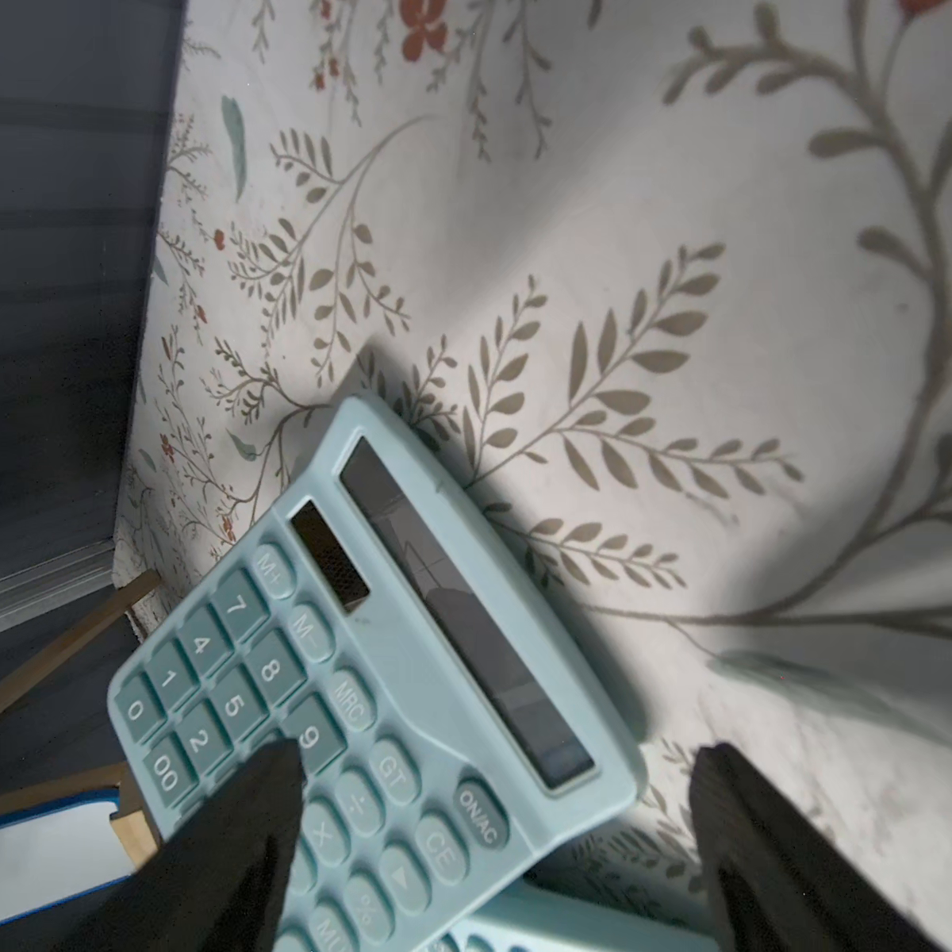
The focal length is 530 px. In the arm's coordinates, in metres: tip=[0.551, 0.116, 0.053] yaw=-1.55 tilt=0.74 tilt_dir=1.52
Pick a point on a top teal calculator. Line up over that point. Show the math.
Top teal calculator: at (368, 632)
Where the gripper would land: (625, 647)
Gap right in the picture ≈ -0.065 m
Gap up in the picture ≈ -0.017 m, ignoring height (the point only appears above the landing spot because of the viewpoint)
Picture right, in the arm's axes = (cos(yaw), sin(yaw)) = (cos(-1.55), sin(-1.55)) = (0.021, -1.000)
Picture up, in the arm's axes = (-sin(yaw), cos(yaw)) = (1.000, 0.021)
Move = gap right × picture right + gap up × picture up = -0.065 × (0.021, -1.000) + (-0.017) × (1.000, 0.021) = (-0.018, 0.065) m
New position = tip + move = (0.551, 0.116) + (-0.018, 0.065) = (0.533, 0.181) m
Distance to move = √((-0.018)² + 0.065²) = 0.067 m
Lined up to begin with (within 0.02 m)? 0.067 ≥ 0.02, so no
